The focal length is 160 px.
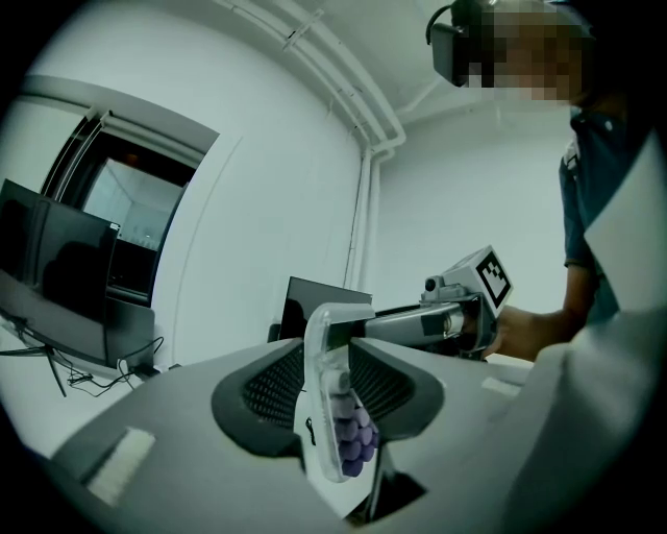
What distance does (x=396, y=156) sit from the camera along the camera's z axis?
1467mm

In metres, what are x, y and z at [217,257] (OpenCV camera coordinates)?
(-0.467, -0.034, 0.560)

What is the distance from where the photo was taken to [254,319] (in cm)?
66.7

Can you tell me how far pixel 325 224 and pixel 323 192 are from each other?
233mm

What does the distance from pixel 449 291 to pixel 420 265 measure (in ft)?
3.52

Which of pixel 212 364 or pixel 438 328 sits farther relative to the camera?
pixel 438 328

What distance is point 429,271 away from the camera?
103.5cm

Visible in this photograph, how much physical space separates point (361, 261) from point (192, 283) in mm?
1046

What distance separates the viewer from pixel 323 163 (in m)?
1.03

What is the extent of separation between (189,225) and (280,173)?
0.54 m

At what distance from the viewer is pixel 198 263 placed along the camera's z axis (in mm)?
504

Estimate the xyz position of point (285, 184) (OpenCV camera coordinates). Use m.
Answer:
(-0.260, -0.454, 0.801)

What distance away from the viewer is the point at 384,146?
133.8 centimetres

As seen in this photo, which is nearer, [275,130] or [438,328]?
[438,328]

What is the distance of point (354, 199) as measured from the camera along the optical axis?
1313 millimetres

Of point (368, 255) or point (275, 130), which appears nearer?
point (275, 130)

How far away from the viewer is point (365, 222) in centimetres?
127.8

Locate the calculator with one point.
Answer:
[340, 417]
